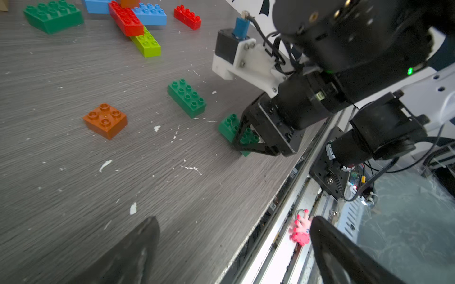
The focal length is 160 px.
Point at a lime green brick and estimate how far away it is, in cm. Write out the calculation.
Pixel: (149, 47)
Edges: (139, 50), (154, 39)
Size in pixels = sqrt((154 - 139)^2 + (50 - 39)^2) = 19 px
True size ≈ 3.6 cm
Distance from the camera = focal length * true size / size in pixels = 160 * 3.6 / 19 = 30.3 cm
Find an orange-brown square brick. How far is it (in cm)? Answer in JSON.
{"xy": [106, 120], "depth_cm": 19.7}
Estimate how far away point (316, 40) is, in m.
0.089
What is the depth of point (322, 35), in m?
0.087
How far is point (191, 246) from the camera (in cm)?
18.1
